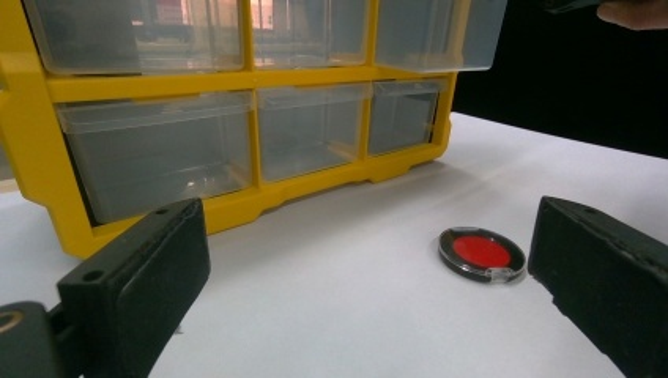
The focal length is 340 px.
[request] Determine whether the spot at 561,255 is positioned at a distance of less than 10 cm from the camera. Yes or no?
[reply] Yes
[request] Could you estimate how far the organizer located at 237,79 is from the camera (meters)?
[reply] 0.237 m
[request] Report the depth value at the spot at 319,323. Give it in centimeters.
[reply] 19.4 cm
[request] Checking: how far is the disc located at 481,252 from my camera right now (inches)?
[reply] 9.8 in
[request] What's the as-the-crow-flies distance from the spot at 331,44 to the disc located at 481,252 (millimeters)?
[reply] 206 mm
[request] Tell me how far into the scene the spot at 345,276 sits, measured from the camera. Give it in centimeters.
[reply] 23.3 cm
